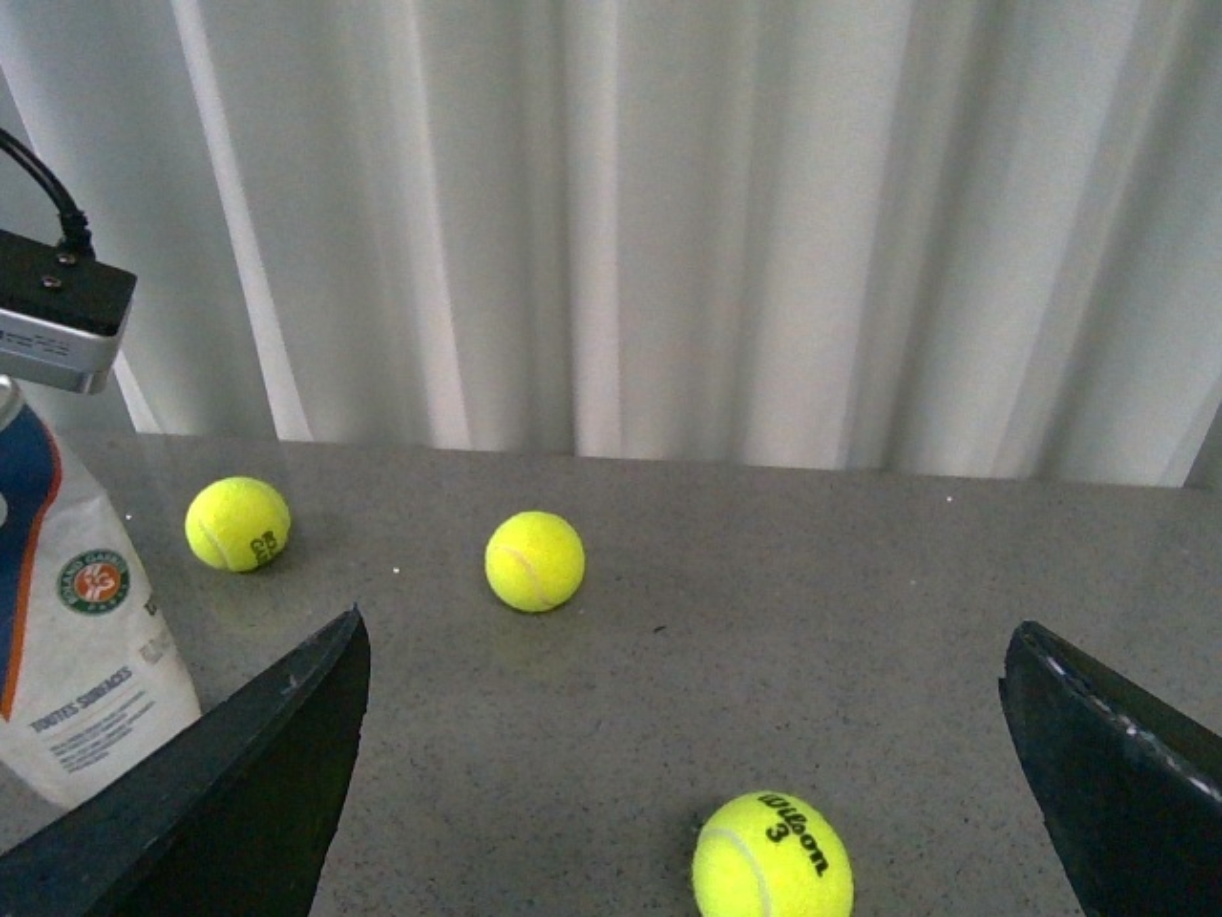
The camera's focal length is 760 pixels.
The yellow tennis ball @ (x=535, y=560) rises 6.3 centimetres from the work surface.
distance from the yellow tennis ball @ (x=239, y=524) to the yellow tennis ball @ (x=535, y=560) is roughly 22.1 centimetres
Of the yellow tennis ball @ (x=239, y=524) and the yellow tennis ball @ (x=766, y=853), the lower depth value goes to the yellow tennis ball @ (x=766, y=853).
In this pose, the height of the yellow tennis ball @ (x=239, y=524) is 6.2 centimetres.
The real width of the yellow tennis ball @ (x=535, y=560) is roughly 6.7 centimetres.
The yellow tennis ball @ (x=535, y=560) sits 50.2 centimetres from the camera.
